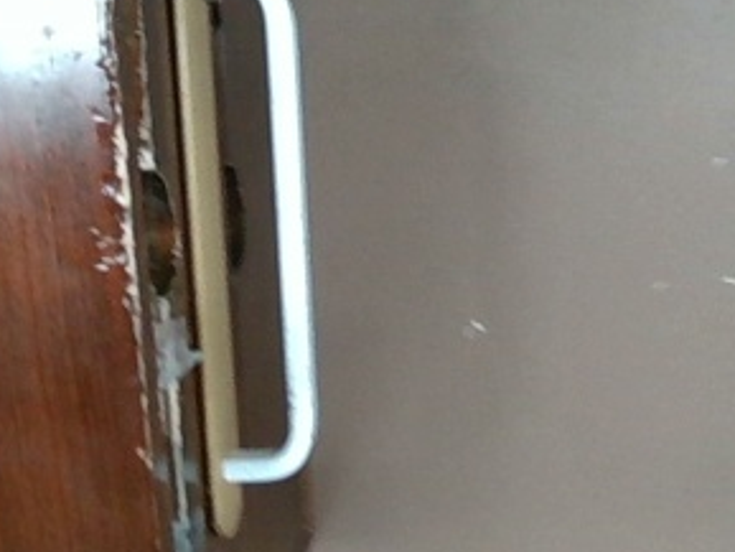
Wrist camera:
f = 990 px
camera proximity pixel (x=375, y=100) vs pixel (x=286, y=24) ... Pixel (x=286, y=24)
3D dist pixel (x=286, y=24) to pixel (x=461, y=337) ... 20.8 cm
pixel (x=461, y=337) range from camera ... 47.1 cm
measured distance pixel (x=563, y=265) to pixel (x=375, y=100) ... 11.6 cm
pixel (x=105, y=207) range from camera ... 26.6 cm
distance from camera to pixel (x=563, y=265) ... 46.0 cm
distance from camera to pixel (x=161, y=550) ... 27.9 cm
viewer distance to pixel (x=184, y=431) ... 30.0 cm
